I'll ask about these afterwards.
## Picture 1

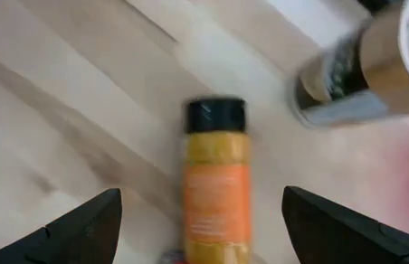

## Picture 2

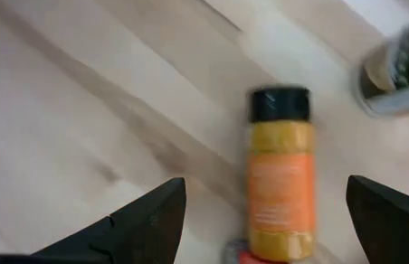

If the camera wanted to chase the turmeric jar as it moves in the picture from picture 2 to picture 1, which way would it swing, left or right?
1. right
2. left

2.

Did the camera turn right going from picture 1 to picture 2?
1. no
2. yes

1.

